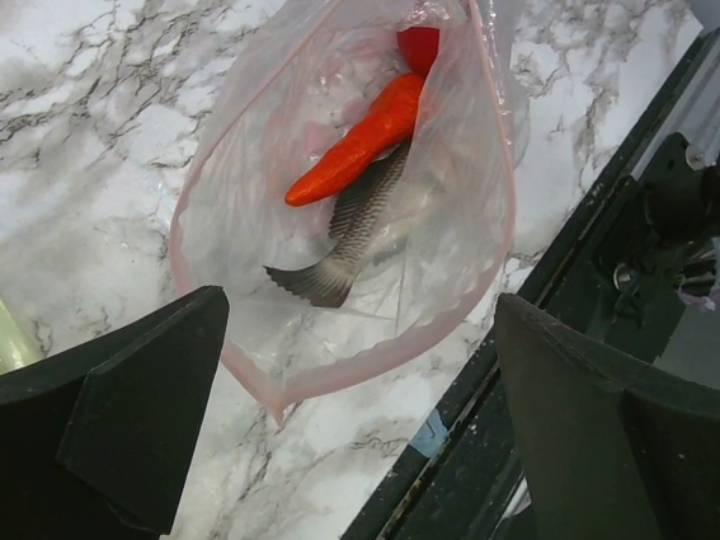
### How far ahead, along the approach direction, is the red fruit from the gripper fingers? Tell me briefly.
About 0.247 meters.

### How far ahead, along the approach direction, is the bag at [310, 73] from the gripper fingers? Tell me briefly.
About 0.241 meters.

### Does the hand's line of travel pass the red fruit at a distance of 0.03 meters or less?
No.

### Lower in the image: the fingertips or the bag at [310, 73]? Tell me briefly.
The fingertips are lower in the image.

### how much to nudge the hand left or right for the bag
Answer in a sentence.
It's 0.041 meters left.

